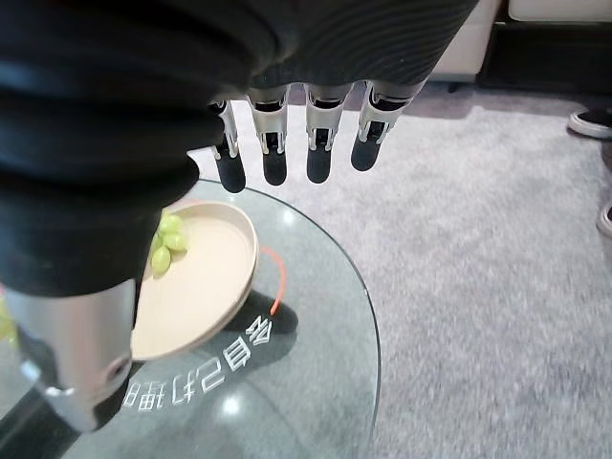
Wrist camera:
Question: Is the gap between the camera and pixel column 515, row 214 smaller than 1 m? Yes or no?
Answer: yes

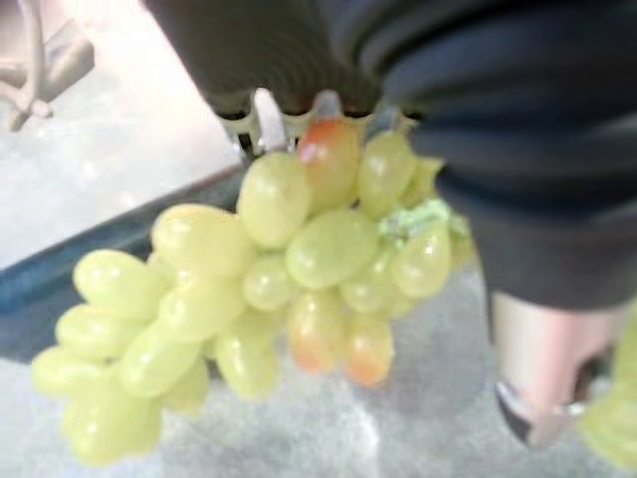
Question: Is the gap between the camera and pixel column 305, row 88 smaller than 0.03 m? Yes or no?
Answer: no

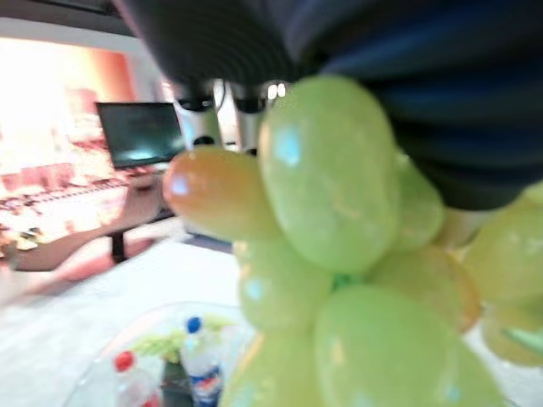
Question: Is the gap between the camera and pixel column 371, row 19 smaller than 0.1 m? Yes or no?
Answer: yes

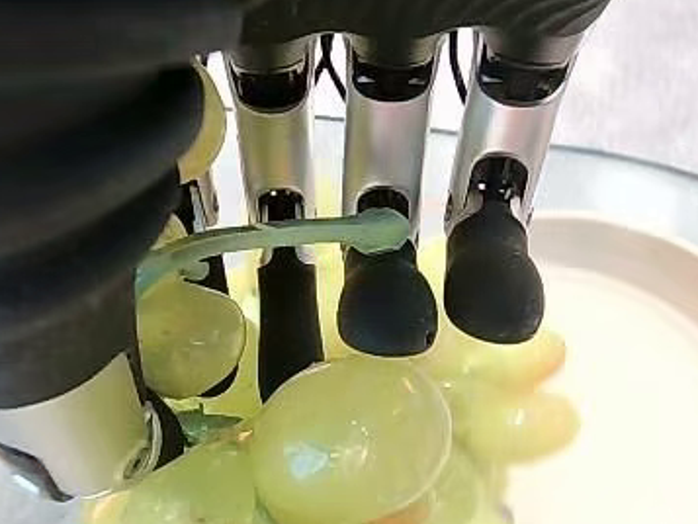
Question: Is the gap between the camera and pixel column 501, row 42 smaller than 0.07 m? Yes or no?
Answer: no

